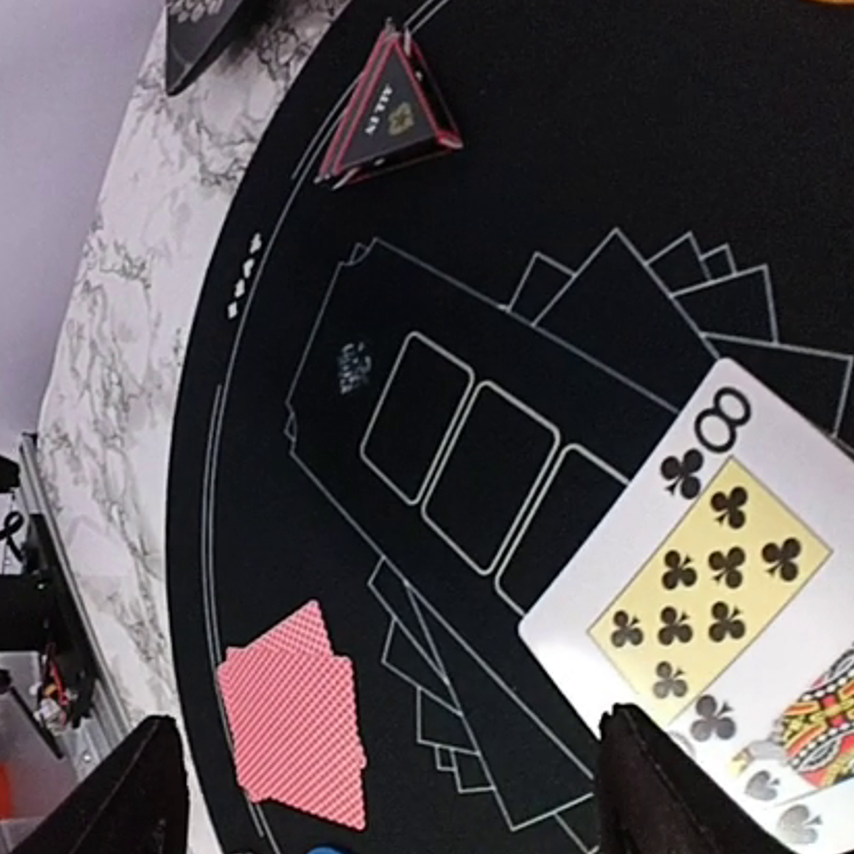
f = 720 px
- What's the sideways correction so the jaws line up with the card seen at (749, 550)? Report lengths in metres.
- Right 0.076 metres
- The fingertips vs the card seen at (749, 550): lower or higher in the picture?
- Lower
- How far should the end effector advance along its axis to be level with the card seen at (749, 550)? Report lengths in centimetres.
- About 4.5 centimetres
